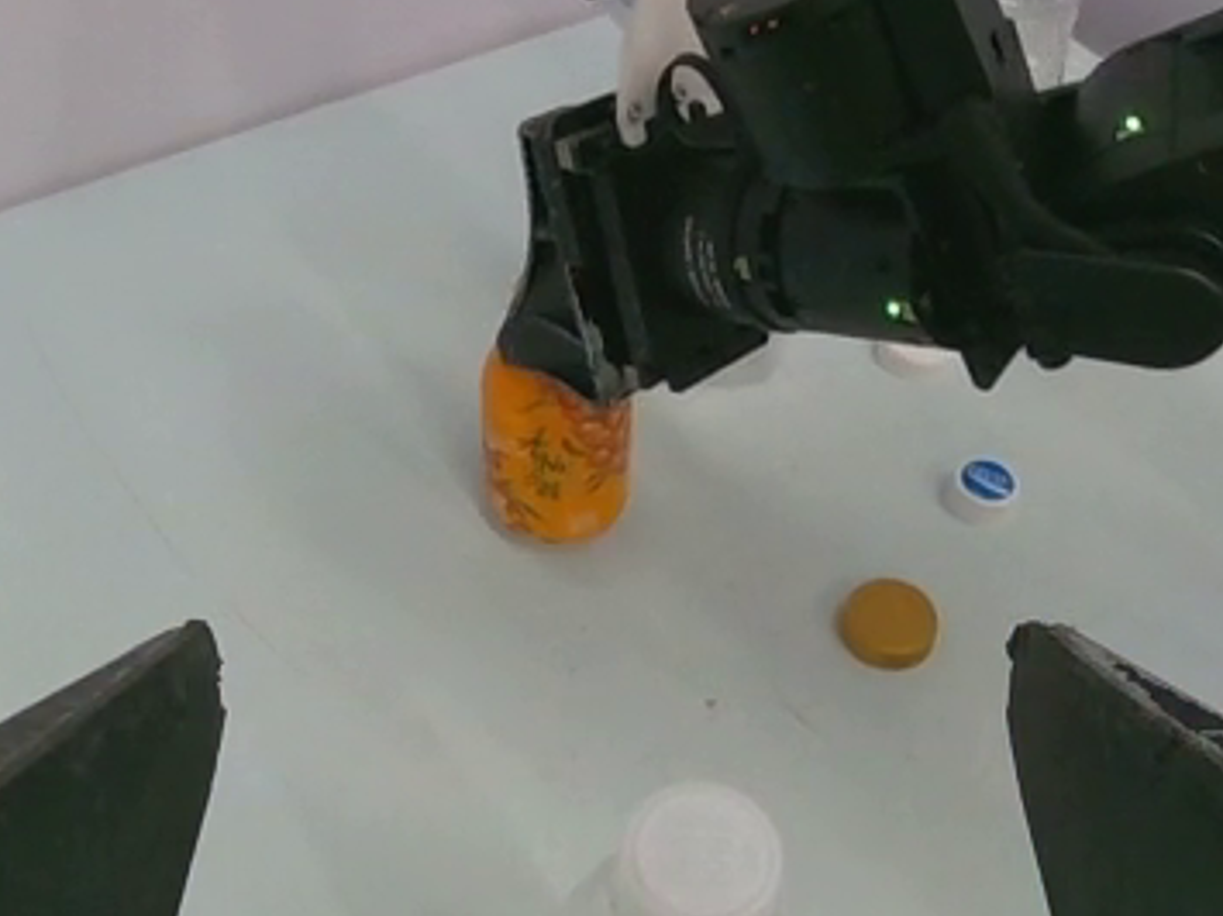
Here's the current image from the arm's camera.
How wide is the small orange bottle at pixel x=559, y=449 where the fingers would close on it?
2.3 inches.

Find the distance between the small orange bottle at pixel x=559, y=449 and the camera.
21.3 inches.

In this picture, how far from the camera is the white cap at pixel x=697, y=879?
10.2 inches.

